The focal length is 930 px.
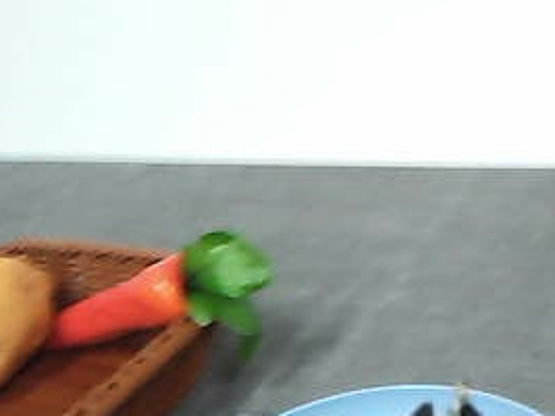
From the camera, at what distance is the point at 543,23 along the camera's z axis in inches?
28.31

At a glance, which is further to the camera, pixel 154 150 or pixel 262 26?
pixel 154 150

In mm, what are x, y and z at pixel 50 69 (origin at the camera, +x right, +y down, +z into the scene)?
(-211, -131, 955)

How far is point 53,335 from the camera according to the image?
23.95 inches

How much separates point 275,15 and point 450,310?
342 mm

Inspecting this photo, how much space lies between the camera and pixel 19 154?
1022 millimetres

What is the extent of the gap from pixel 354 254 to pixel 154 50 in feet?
1.030

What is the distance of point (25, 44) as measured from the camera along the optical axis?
3.132 ft

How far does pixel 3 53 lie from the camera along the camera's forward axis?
0.971 m

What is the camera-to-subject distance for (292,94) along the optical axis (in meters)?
0.850

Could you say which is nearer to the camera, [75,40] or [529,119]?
[529,119]

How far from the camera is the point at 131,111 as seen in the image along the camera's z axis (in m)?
0.936

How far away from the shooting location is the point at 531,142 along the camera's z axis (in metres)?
0.765

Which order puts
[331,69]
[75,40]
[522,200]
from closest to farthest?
1. [522,200]
2. [331,69]
3. [75,40]

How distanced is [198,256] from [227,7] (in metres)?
0.369

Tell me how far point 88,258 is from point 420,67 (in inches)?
12.64

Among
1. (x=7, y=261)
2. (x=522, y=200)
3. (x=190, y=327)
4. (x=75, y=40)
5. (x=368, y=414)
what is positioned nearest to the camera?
(x=368, y=414)

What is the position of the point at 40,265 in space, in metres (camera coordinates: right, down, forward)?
(-0.150, 0.038, 0.643)

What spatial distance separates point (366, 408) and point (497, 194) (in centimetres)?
31.8

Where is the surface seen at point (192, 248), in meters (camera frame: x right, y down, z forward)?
(-0.046, 0.023, 0.533)

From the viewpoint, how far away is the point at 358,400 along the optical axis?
478 millimetres

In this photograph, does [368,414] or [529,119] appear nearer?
[368,414]

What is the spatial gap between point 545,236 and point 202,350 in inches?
10.49
